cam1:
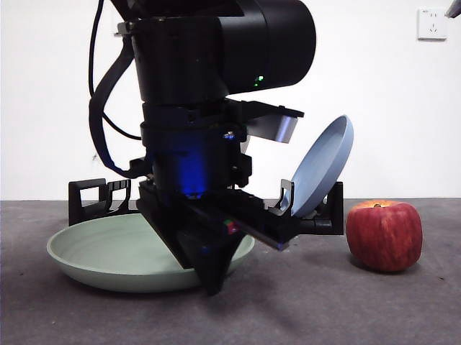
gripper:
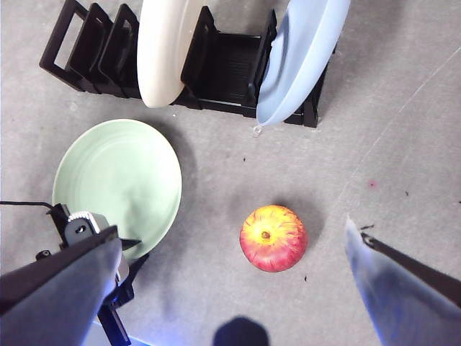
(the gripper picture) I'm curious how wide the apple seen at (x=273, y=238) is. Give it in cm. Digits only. 6.9
